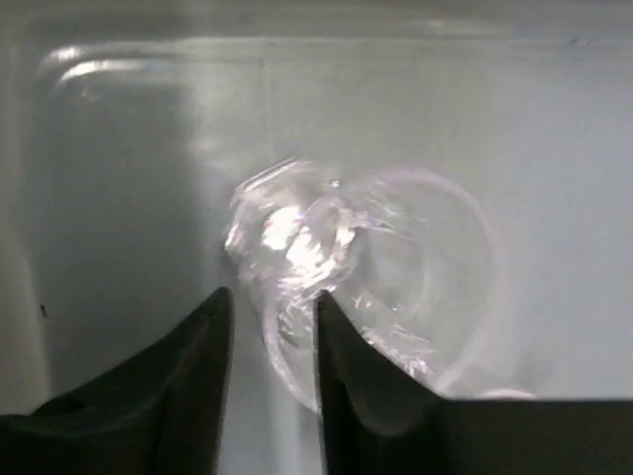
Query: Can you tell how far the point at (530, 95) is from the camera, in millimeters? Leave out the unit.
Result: 229
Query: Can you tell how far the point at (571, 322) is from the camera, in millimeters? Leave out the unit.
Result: 269
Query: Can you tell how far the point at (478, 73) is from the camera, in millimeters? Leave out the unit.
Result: 217
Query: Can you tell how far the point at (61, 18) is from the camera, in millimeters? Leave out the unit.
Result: 161
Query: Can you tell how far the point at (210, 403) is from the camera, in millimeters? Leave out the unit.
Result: 108
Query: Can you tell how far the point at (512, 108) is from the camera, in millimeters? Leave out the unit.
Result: 227
